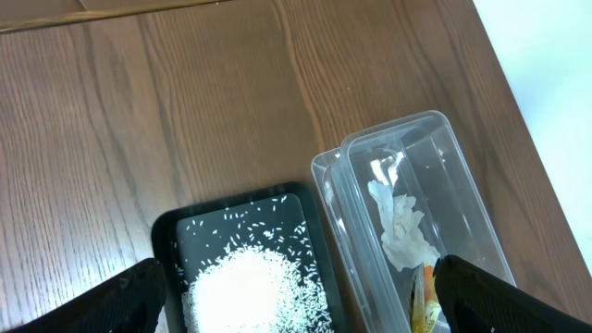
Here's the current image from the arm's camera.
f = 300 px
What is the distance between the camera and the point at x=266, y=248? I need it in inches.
Approximately 15.0 inches.

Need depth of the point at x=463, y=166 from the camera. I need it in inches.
Looks like 13.5 inches.

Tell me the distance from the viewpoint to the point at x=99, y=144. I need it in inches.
Its depth is about 14.7 inches.

